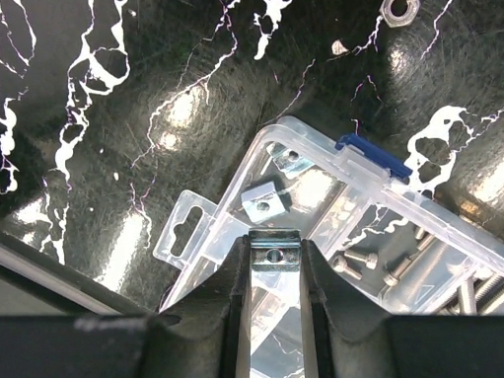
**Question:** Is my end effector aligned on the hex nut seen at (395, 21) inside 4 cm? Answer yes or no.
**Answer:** No

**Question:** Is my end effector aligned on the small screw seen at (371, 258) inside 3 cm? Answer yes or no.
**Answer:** No

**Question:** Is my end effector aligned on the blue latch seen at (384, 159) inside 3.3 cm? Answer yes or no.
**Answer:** No

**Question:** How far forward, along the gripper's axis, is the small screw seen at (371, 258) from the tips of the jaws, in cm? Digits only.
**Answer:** 2

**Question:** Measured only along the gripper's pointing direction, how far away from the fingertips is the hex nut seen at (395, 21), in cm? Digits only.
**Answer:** 7

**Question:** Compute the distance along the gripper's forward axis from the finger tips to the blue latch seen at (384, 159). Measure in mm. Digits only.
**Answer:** 18

